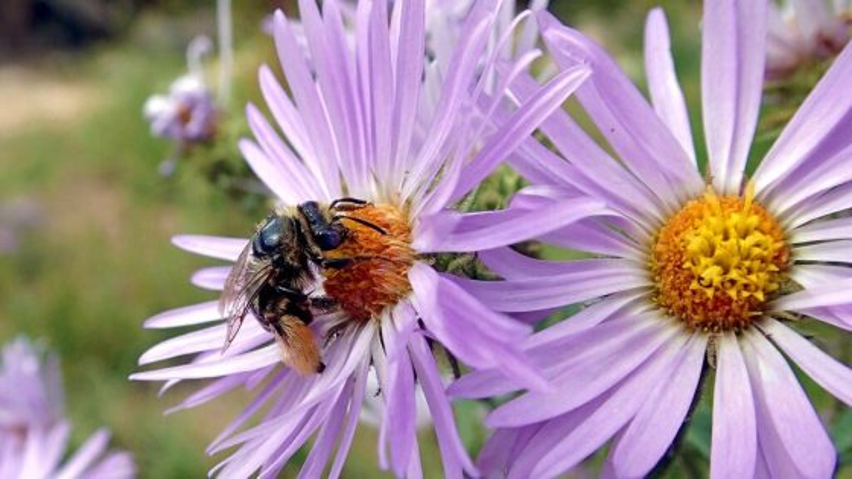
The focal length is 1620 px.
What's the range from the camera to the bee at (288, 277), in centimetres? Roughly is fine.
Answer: I'd say 14 cm.
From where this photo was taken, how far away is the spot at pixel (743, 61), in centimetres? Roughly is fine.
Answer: It's 13 cm away.
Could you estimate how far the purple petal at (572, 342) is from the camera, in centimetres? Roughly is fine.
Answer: Estimated at 12 cm.
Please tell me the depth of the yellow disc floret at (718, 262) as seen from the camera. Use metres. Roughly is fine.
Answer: The depth is 0.14 m.
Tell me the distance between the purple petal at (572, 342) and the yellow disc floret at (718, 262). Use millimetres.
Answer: Estimated: 19 mm.
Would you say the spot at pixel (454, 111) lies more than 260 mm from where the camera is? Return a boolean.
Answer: False
